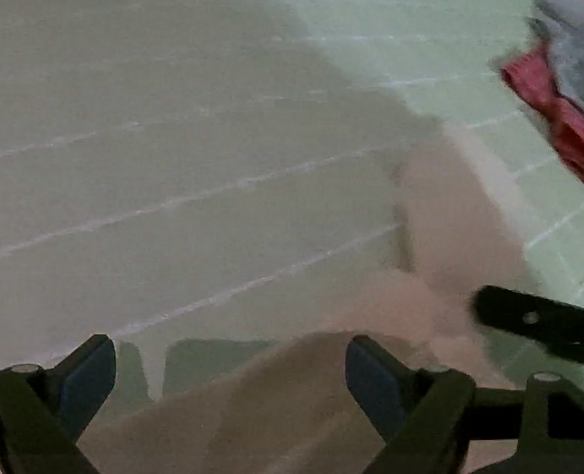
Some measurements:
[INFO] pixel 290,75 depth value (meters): 0.281
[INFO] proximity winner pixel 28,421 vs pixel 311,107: pixel 28,421
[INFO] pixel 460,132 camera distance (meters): 0.319
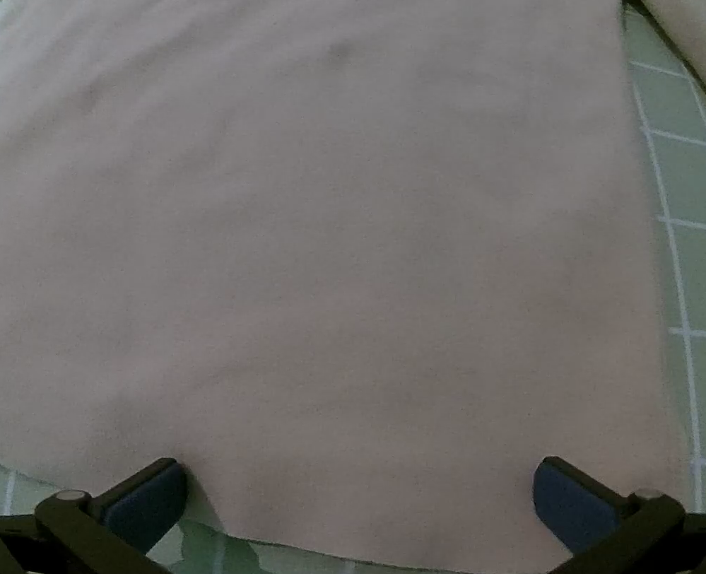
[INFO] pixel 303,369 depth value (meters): 0.161
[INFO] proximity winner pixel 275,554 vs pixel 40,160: pixel 275,554
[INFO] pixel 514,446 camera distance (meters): 0.153
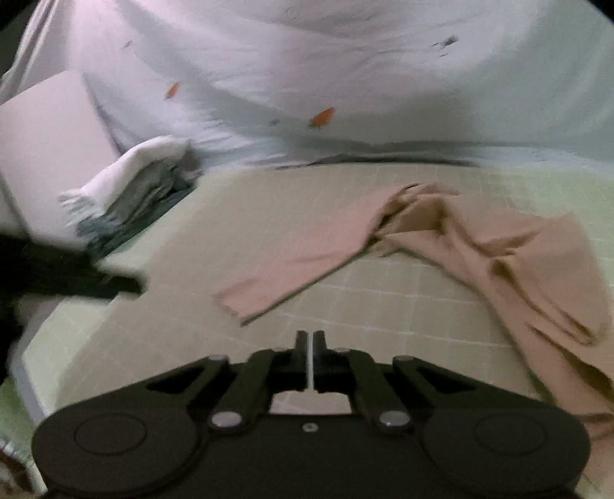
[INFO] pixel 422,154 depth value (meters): 0.494
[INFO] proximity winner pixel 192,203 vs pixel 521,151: pixel 521,151
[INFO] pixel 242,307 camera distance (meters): 0.307
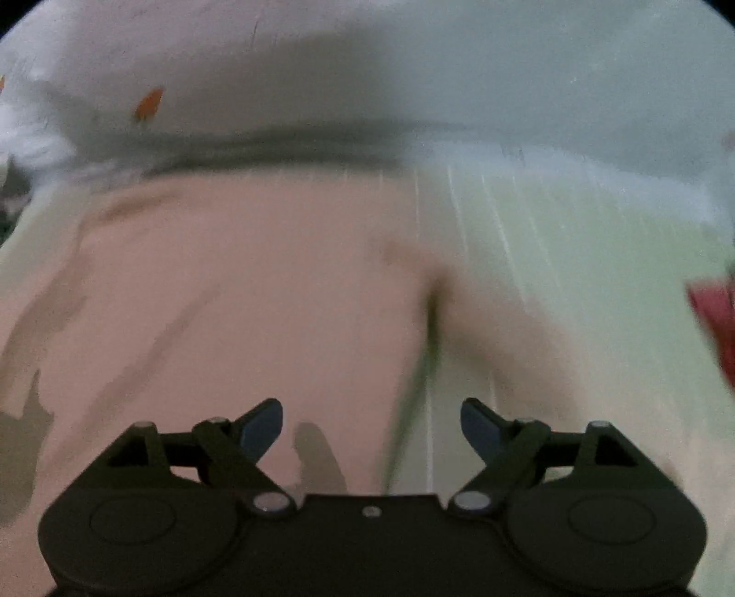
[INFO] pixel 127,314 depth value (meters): 0.211
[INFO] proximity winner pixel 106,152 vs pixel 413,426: pixel 413,426
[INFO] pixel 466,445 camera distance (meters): 0.161
